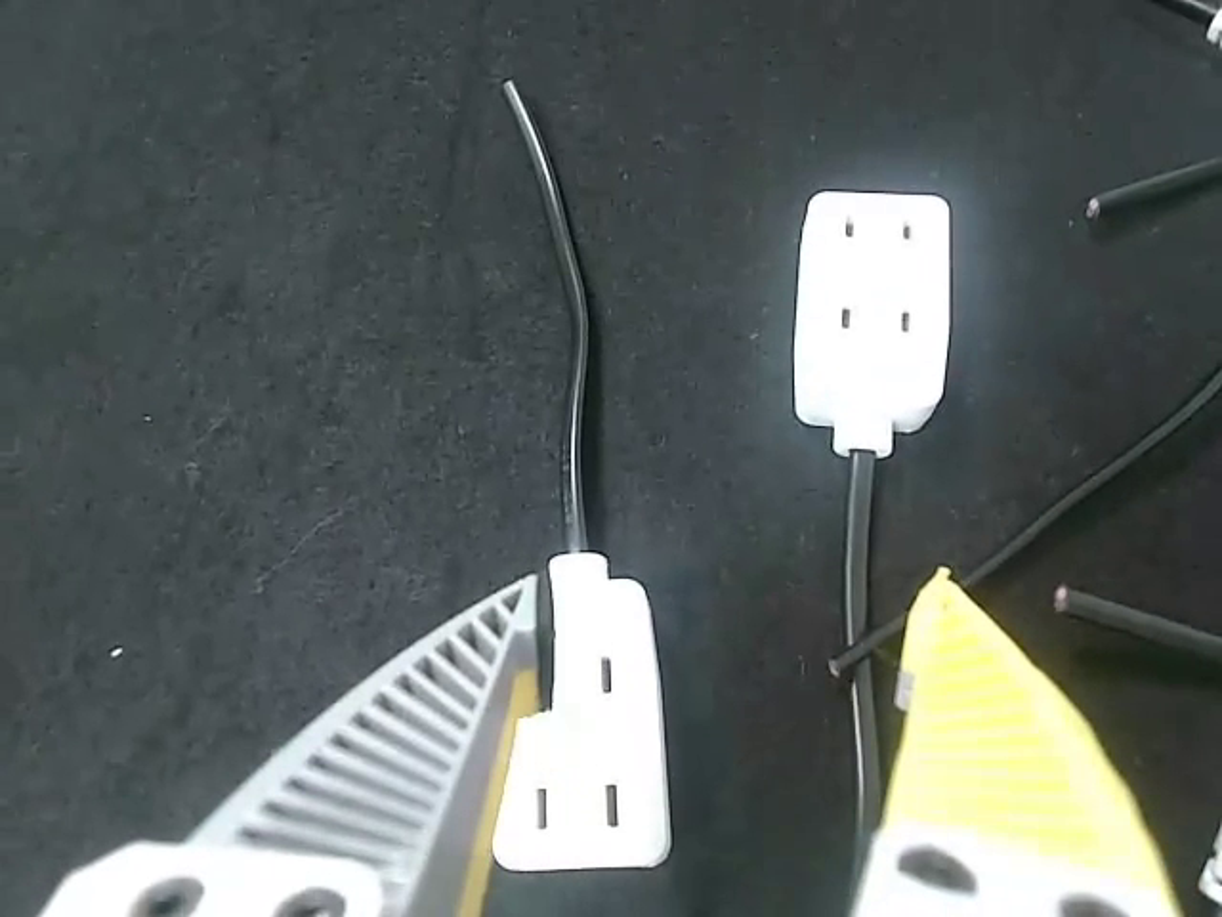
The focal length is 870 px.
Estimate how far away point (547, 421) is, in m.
0.19
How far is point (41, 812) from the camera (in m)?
0.17
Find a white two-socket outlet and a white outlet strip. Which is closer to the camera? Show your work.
White two-socket outlet: pixel (871, 329), depth ≈ 17.4 cm
White outlet strip: pixel (587, 801), depth ≈ 14.6 cm
Compare the depths: 14.6 < 17.4
Answer: white outlet strip
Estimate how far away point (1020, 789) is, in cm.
8.3
